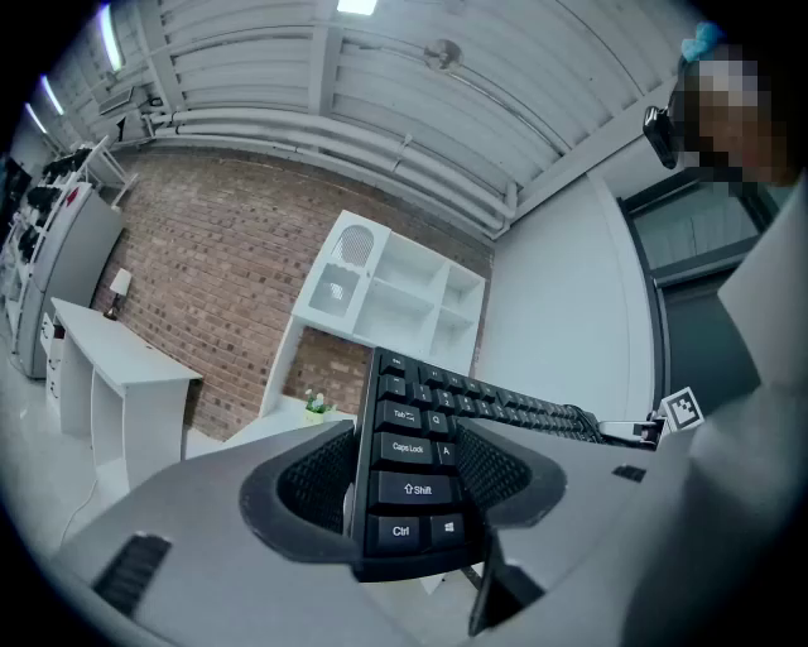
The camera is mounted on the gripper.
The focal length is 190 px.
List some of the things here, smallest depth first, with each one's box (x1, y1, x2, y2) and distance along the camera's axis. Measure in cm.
1. white desk: [222, 396, 357, 449], 85.1 cm
2. small green potted plant: [304, 389, 333, 426], 85.7 cm
3. white shelf cabinet: [261, 211, 485, 416], 94.1 cm

